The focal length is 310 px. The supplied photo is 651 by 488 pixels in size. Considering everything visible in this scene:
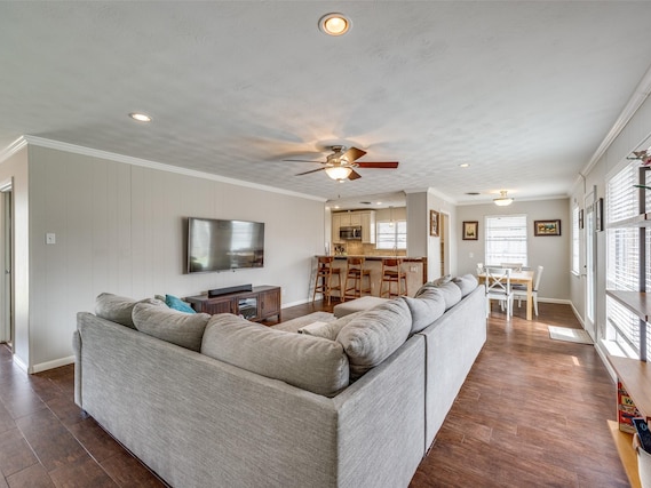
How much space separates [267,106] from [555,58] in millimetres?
1939

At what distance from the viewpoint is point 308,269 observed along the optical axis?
687cm

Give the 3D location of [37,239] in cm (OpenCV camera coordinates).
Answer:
(-293, -5, 323)

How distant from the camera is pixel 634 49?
5.56 ft

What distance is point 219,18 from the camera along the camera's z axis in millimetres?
1511

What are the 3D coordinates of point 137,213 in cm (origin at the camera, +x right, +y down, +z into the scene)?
(-238, -39, 400)

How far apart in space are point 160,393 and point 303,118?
222 cm

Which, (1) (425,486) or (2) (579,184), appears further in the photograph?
(2) (579,184)

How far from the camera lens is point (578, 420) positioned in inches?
88.3

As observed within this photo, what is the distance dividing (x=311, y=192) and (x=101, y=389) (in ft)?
16.1

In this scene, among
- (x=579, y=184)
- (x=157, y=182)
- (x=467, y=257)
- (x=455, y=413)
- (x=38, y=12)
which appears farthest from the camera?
(x=467, y=257)

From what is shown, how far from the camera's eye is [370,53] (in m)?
1.75

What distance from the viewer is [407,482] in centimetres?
160

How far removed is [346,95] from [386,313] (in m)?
1.59

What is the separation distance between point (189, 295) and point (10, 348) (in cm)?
210

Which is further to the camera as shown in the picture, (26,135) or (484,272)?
(484,272)

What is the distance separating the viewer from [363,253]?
9.62m

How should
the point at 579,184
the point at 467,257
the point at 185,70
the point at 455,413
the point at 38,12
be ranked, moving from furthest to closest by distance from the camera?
1. the point at 467,257
2. the point at 579,184
3. the point at 455,413
4. the point at 185,70
5. the point at 38,12

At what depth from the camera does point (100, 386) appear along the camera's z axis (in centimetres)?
216

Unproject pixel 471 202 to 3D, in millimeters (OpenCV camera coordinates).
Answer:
(3728, -1048, 7739)

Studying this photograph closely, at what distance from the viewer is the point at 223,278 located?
5.07 meters

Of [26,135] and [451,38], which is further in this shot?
[26,135]

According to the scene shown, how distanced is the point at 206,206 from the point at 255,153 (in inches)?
62.0
